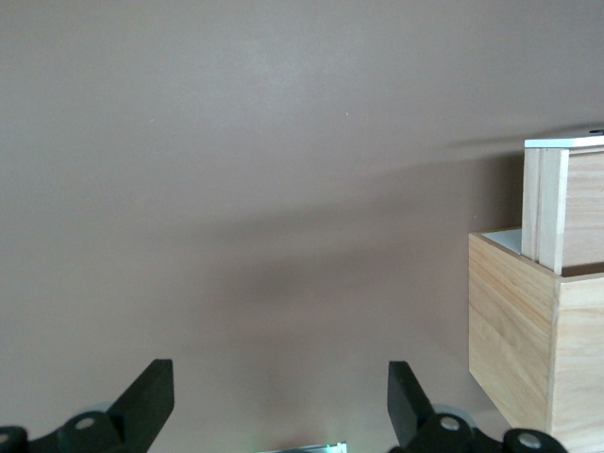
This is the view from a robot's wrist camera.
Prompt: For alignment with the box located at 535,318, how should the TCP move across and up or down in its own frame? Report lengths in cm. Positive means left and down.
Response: (-28.3, 6.5)

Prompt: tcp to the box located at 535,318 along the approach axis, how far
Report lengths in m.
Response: 0.261

